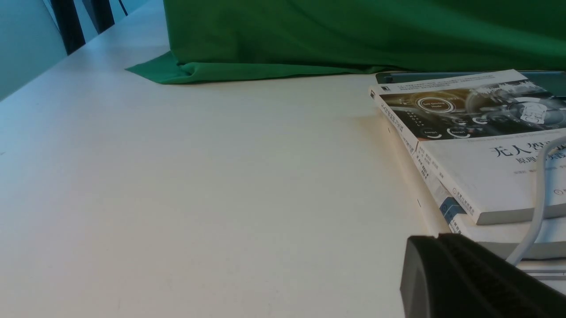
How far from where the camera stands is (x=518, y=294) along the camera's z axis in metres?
0.085

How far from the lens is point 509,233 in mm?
274

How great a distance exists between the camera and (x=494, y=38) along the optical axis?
0.546 m

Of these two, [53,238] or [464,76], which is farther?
[464,76]

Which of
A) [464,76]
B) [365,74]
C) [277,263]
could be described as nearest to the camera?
[277,263]

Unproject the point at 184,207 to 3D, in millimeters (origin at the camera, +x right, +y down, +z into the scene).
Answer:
(-86, 37, 341)

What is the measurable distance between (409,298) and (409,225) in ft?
0.713

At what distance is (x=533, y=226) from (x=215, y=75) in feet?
1.369

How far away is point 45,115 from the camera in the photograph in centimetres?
48.9

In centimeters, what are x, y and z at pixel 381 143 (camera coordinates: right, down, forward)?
(10.2, -2.2, 42.1)

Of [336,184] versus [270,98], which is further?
[270,98]

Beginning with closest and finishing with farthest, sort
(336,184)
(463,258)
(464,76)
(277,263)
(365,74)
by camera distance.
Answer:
(463,258)
(277,263)
(336,184)
(464,76)
(365,74)

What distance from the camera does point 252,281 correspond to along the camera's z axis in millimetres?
274

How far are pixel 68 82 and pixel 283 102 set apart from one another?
0.320 meters

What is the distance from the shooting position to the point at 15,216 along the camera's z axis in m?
0.336

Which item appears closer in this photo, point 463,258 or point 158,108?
point 463,258

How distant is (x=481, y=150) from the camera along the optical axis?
1.109 feet

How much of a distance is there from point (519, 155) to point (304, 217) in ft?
0.608

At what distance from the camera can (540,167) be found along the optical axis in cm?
31.3

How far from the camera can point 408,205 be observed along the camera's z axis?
1.104ft

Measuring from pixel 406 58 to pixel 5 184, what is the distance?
507 mm

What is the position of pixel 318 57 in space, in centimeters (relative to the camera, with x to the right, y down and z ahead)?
(4.8, -15.2, 57.1)

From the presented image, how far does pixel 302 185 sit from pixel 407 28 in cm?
30.4
